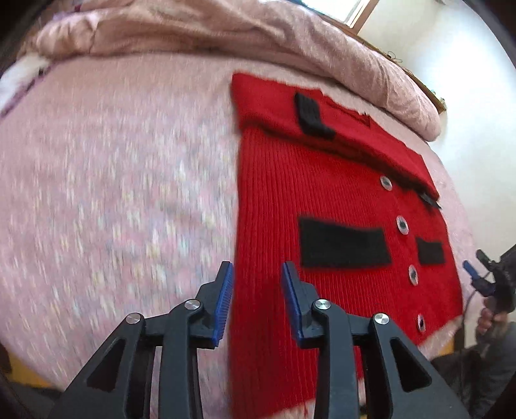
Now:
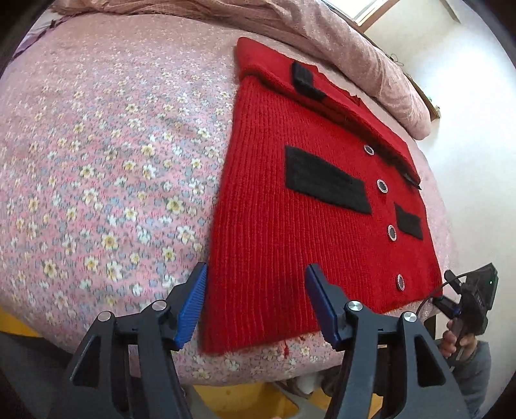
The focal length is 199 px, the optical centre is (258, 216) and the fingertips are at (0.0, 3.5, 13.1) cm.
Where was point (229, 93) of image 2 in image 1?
[230, 154]
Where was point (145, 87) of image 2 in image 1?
[138, 163]
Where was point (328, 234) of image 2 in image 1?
[348, 304]
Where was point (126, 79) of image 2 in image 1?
[116, 152]
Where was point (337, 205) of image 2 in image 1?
[356, 267]
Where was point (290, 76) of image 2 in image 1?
[295, 113]
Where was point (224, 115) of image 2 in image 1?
[228, 187]
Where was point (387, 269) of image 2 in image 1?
[407, 317]
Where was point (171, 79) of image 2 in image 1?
[164, 146]
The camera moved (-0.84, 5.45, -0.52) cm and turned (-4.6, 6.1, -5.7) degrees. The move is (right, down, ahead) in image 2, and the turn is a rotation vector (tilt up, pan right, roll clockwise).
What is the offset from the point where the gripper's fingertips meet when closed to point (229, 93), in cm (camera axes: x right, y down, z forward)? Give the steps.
In image 1: (230, 154)
Lens distortion: too large to triangulate
Depth: about 18.7 cm
Right of the camera: about -3.2 cm
Down from the camera: about -13.5 cm
From the fingertips = (right, down, depth) - fingertips = (-3.2, -13.5, 18.7) - (0.0, 3.5, 13.1) = (-3.2, -17.0, 5.6) cm
Between the fingers? no
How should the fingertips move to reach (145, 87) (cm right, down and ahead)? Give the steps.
In image 1: (138, 163)
Lens distortion: too large to triangulate
Depth: about 14.0 cm
Right of the camera: about -11.0 cm
Down from the camera: about -12.7 cm
From the fingertips = (right, down, depth) - fingertips = (-11.0, -12.7, 14.0) - (0.0, 3.5, 13.1) = (-11.0, -16.2, 0.9) cm
Between the fingers? no
